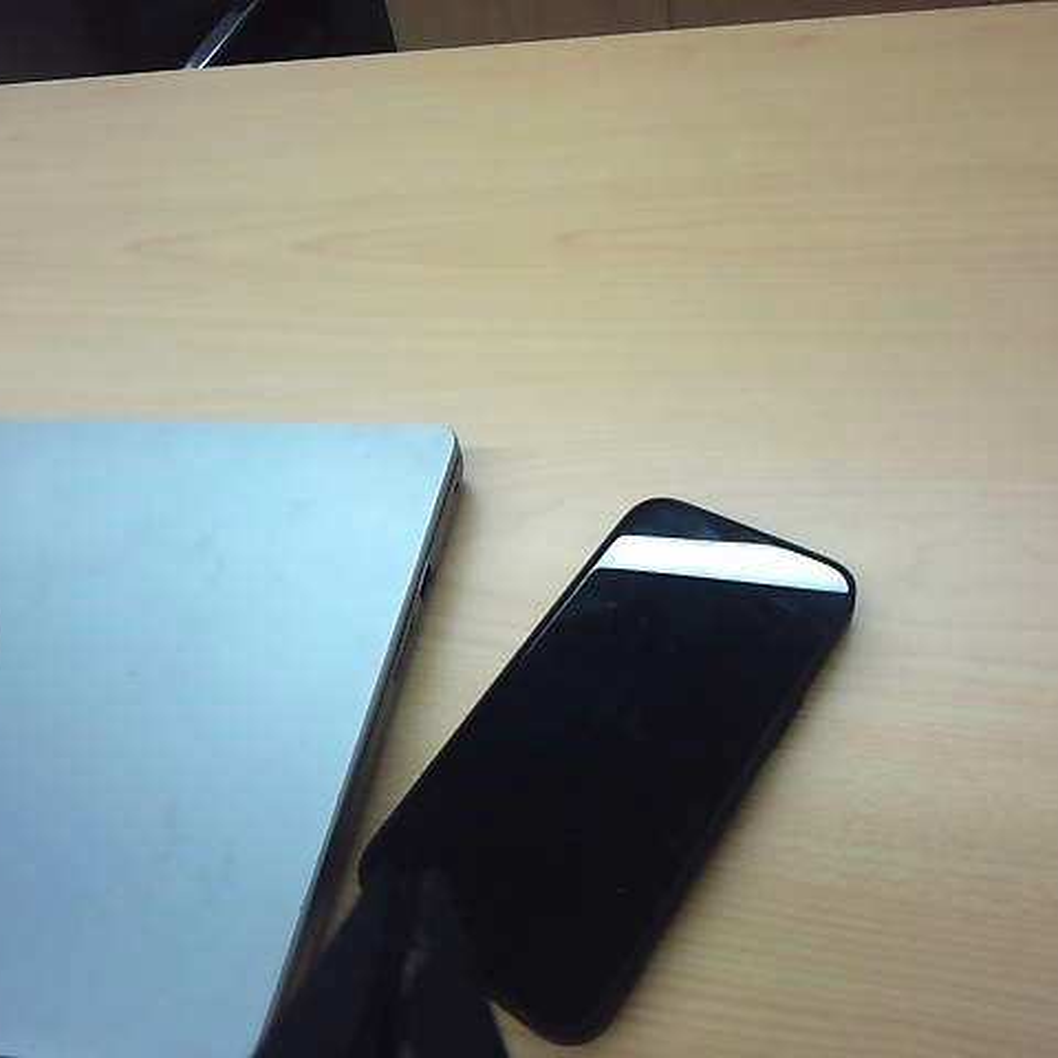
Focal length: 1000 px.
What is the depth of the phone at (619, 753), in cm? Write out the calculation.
Physical size ≈ 8.0 cm
Opposite edges: (499, 675), (725, 821)
Size in the image = sqrt((725 - 499)^2 + (821 - 675)^2) = 269 px
Distance from the camera = focal length * physical size / size in the image = 1000 * 8.0 / 269 = 29.7 cm
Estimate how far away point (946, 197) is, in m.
0.451
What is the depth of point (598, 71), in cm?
59.2
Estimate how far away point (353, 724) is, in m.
0.296
